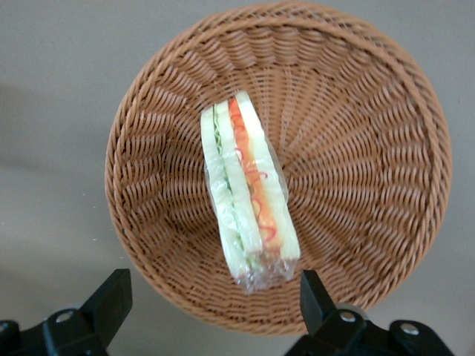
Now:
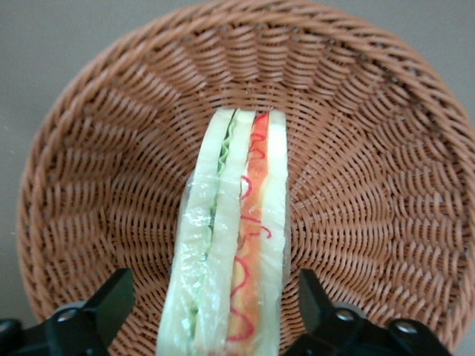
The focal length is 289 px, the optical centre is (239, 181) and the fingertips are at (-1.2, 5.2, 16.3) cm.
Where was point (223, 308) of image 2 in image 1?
[252, 226]
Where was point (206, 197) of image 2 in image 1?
[218, 172]
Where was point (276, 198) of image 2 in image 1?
[261, 151]
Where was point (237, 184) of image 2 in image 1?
[234, 154]
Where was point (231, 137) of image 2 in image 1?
[218, 127]
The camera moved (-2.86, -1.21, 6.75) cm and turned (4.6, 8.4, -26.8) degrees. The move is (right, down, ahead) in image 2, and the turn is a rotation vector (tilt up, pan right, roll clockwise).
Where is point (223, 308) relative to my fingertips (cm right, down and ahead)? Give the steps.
Match in image 1: (252, 226)
Lens distortion: small
Without the rotation = (252, 226) rotated by (-4.6, -8.4, 26.8) degrees = (183, 241)
Shift in y = 241 - 308 = -67 px
Pixels from centre = 241 - 181 = 60 px
Depth = (focal length · move down - pixels from centre · move ahead) / shift = (289 · (-1.21) - 60 · 6.75) / (-67) = (-349.69 - 405) / (-67) = -754.69 / (-67) = 11.3 cm
Right of the camera = (x - centre x) · depth / focal length = (223 - 239) · 11.3 / 289 = -0.6 cm
Down from the camera = (y - centre y) · depth / focal length = (308 - 181) · 11.3 / 289 = 5.0 cm
Offset = (right, down, depth) - fingertips = (-0.6, 5.0, 11.3) - (-1.2, 5.2, 16.3) = (0.6, -0.2, -5.0) cm
If I closed now, would that point be between the fingertips? maybe
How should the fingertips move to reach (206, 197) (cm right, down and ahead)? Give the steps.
Match in image 1: (218, 172)
Lens distortion: small
Without the rotation = (218, 172) rotated by (-4.6, -8.4, 26.8) degrees = (177, 176)
Shift in x = 177 - 206 = -29 px
Pixels from centre = 177 - 239 = -62 px
Depth = (focal length · move right - pixels from centre · move ahead) / shift = (289 · (-2.86) - (-62) · 6.75) / (-29) = (-826.54 - (-418.5)) / (-29) = -408.04 / (-29) = 14.1 cm
Right of the camera = (x - centre x) · depth / focal length = (206 - 239) · 14.1 / 289 = -1.6 cm
Down from the camera = (y - centre y) · depth / focal length = (197 - 181) · 14.1 / 289 = 0.8 cm
Offset = (right, down, depth) - fingertips = (-1.6, 0.8, 14.1) - (-1.2, 5.2, 16.3) = (-0.4, -4.4, -2.2) cm
If I closed now, would that point be between the fingertips? no
